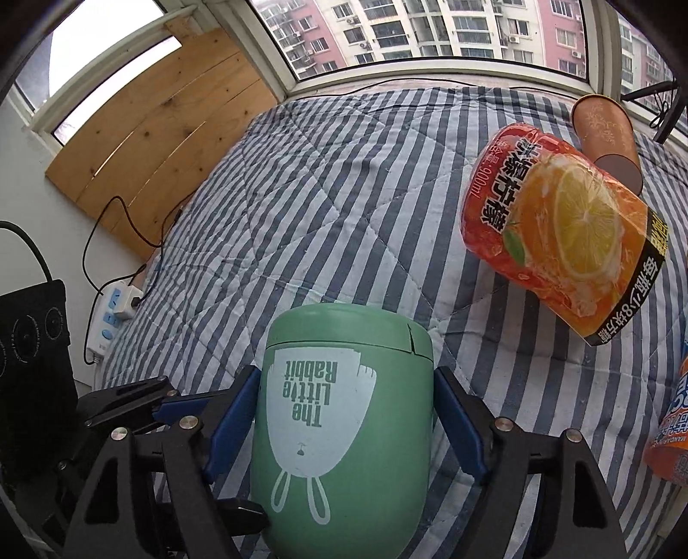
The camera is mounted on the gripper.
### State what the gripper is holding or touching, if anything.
The gripper is holding a green rounded container between its two jaws.

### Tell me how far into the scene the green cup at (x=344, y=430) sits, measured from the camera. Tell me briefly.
It's 7.7 centimeters away.

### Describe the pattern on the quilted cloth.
The cloth has blue-grey and white stripes.

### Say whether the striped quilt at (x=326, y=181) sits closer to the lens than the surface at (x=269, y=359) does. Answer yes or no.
No

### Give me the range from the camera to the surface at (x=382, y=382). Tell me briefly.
The camera is 8.6 centimeters from the surface at (x=382, y=382).

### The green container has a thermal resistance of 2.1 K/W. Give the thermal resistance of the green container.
2.1 K/W

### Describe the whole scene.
A gripper with black and blue jaws holds a green container above a quilted cloth beside some windows. A bright orange and red container, a brown cylinder and part of another colourful container are on the right. A white power strip with cables is on the left, and apartment buildings can be seen outside.

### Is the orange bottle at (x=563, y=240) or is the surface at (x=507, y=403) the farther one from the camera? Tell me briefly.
Farther: the surface at (x=507, y=403)

